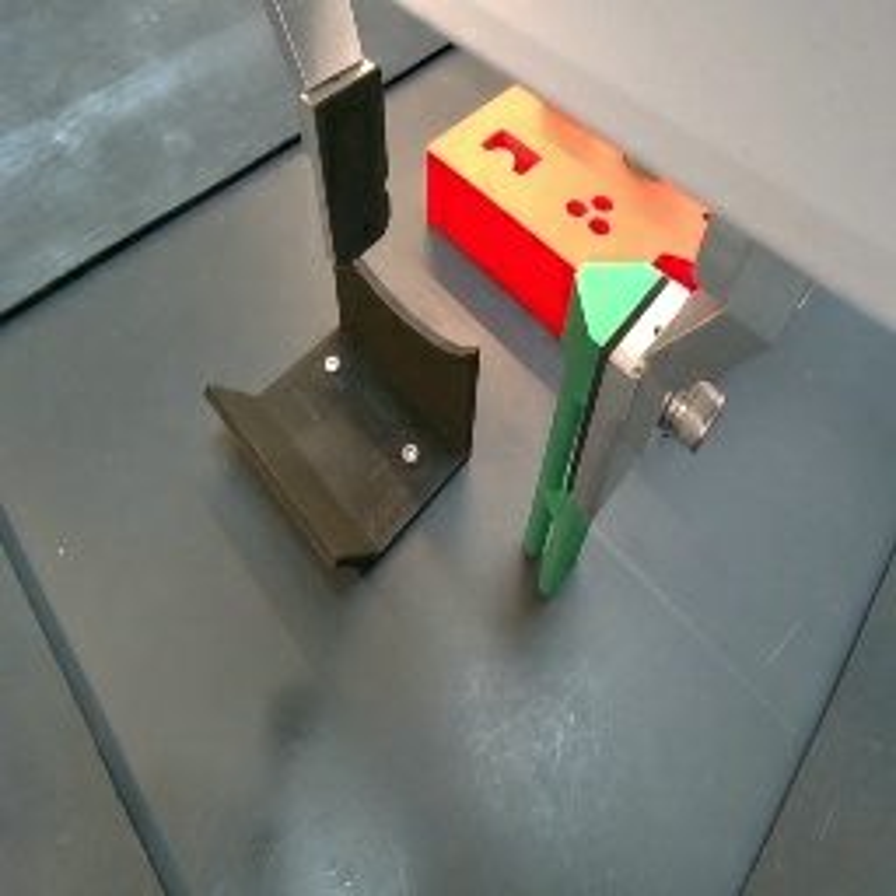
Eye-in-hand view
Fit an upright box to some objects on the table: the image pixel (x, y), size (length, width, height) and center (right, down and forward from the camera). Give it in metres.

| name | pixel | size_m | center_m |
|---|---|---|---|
| black plastic holder | [376, 421] | [0.116, 0.104, 0.061] | [-0.062, -0.015, 0.316] |

